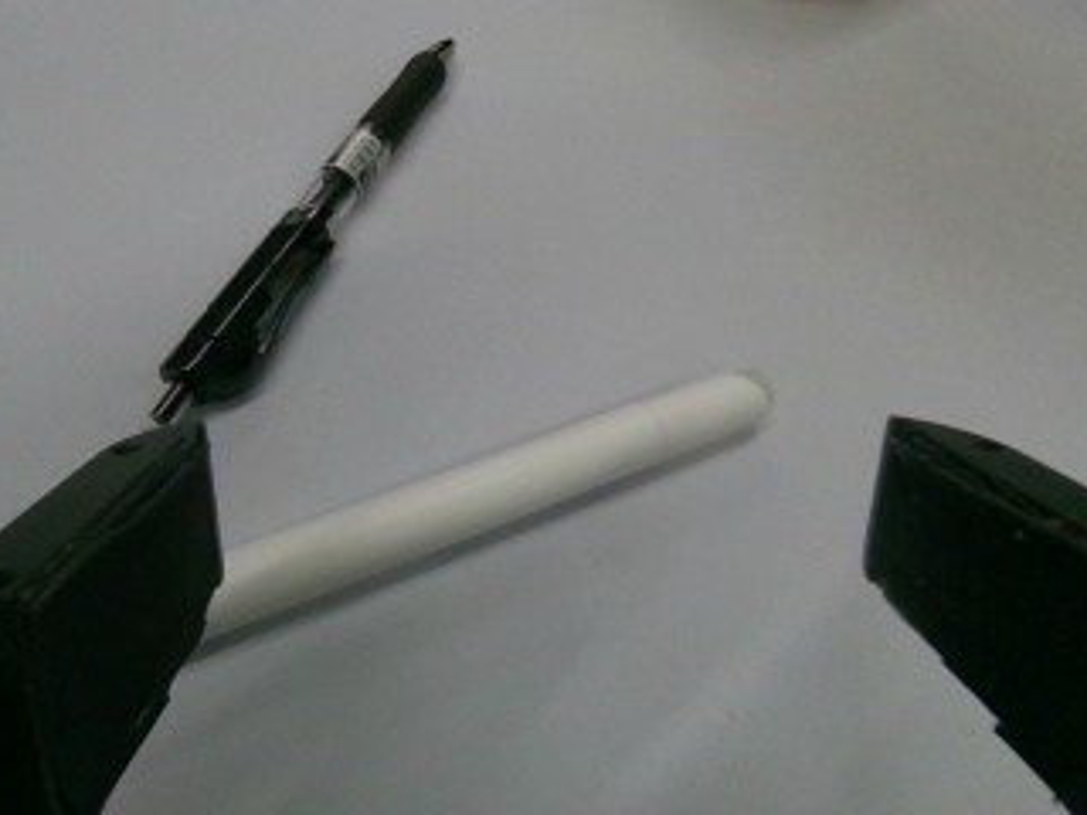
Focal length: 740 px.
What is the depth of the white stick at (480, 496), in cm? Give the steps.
Actual size ≈ 1.2 cm
Edge pixels: (469, 466), (493, 529)
Apparent size = √((493 − 469)² + (529 − 466)²) = 67 px
Depth = focal length × actual size / apparent size = 740 × 1.2 / 67 = 13.3 cm
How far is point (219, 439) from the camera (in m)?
0.14
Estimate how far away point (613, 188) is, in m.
0.20
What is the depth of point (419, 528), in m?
0.13
